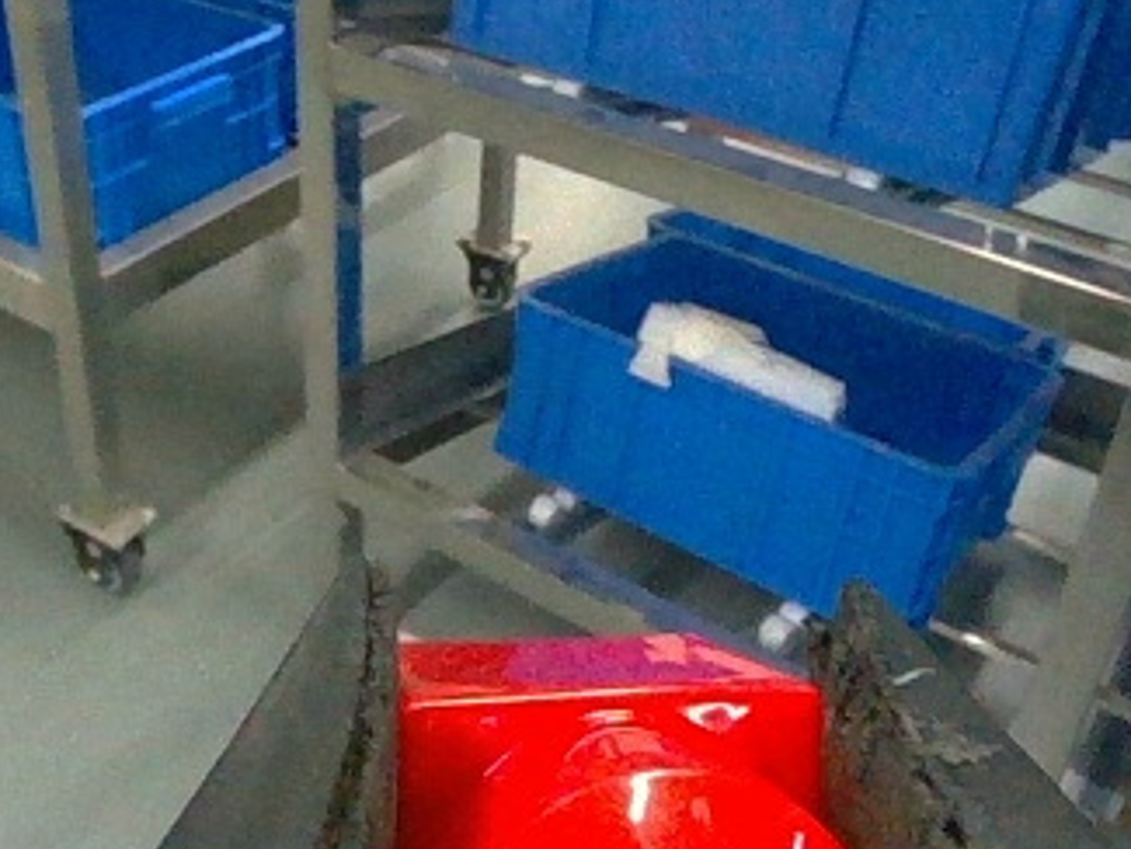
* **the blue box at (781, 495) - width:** 42.0 centimeters
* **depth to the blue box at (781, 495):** 115.6 centimeters
